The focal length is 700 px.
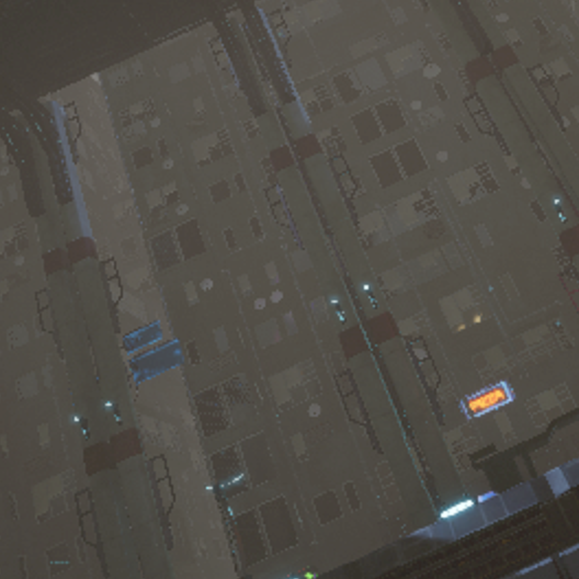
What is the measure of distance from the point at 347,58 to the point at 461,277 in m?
16.7

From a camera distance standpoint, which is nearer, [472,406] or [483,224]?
[472,406]

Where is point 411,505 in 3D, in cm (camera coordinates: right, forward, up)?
(426, 2351, -738)

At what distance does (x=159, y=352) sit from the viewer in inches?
1209

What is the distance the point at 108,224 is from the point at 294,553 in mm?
31088

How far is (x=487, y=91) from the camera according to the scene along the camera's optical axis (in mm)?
28400

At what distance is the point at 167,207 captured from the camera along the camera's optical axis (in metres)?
38.6

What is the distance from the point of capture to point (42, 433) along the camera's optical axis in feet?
125

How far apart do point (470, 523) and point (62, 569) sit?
22.8 m

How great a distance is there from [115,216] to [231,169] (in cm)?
1635

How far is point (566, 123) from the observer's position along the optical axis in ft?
106

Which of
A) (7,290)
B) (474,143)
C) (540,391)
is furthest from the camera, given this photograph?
(7,290)

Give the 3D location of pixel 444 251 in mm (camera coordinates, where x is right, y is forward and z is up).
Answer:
(8022, 34895, 1953)

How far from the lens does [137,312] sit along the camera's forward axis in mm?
47523

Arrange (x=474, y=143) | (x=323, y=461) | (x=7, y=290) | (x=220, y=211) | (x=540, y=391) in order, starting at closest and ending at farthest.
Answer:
(x=540, y=391) < (x=323, y=461) < (x=474, y=143) < (x=220, y=211) < (x=7, y=290)

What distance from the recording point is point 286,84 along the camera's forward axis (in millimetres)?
31641

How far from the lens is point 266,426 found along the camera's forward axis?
106ft

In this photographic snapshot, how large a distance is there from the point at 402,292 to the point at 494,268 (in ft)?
16.0

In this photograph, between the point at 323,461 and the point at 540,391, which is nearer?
the point at 540,391

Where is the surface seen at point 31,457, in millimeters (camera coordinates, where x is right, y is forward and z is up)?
(-12069, 37745, -8257)

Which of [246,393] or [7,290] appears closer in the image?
[246,393]

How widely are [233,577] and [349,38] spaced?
113 feet

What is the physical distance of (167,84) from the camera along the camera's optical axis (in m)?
43.9
